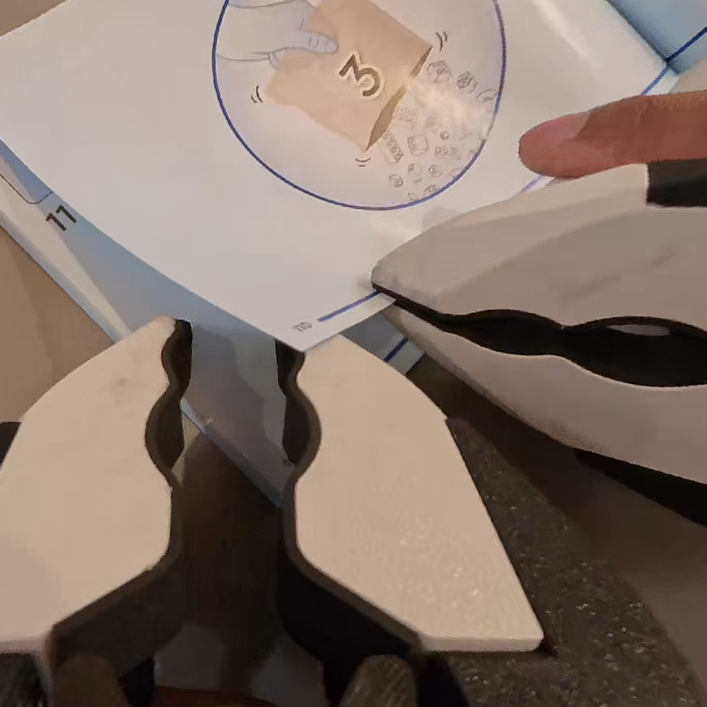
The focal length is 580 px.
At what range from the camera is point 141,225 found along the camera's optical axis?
0.142 meters

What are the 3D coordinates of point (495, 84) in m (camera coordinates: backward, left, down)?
(-0.187, -0.039, -0.080)

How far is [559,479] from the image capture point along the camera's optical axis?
0.567ft

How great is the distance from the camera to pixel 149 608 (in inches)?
2.58

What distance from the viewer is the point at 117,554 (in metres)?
0.067

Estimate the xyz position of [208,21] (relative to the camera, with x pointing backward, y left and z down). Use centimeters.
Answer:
(-16.3, 4.4, -9.6)

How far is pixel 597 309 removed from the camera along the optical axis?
0.394 ft

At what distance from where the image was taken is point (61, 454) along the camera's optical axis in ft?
0.259

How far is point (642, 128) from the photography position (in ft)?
0.450

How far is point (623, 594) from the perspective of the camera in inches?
2.94

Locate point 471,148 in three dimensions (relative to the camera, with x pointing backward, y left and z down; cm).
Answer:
(-18.1, -3.1, -5.9)

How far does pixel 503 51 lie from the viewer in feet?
0.623
